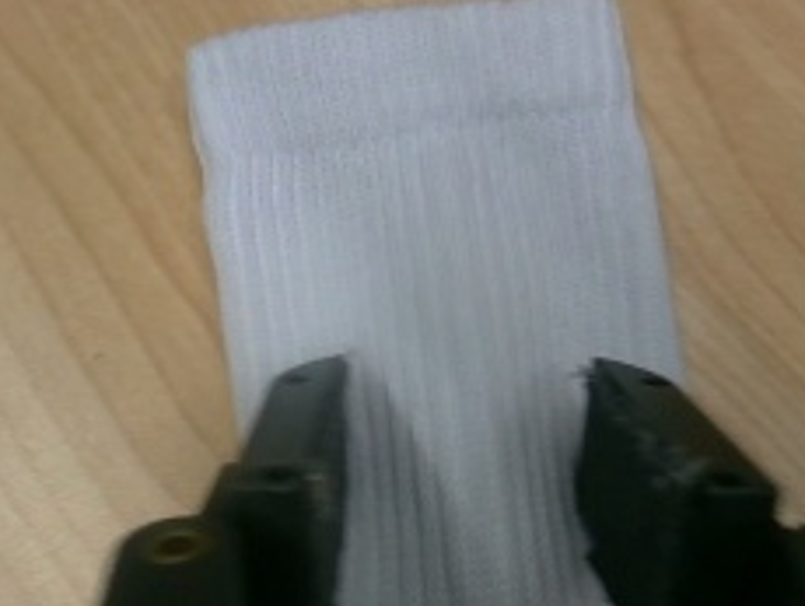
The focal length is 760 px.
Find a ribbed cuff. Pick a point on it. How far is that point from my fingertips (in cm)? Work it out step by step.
Where the fingertips would meet: pixel (450, 436), depth ≈ 11.2 cm
Ribbed cuff: pixel (351, 78), depth ≈ 12.8 cm
Forward = object depth - fingertip depth = 12.8 - 11.2 = 1.6 cm
Right of the fingertips ≈ -1.5 cm
Down from the fingertips ≈ -5.9 cm
Distance = √(forward² + right² + down²) = √(1.6² + (-1.5)² + (-5.9)²) = 6.3 cm
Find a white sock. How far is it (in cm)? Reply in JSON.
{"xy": [435, 225], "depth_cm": 12.2}
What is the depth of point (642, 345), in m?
0.117
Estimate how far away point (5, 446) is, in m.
0.114
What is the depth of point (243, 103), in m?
0.127
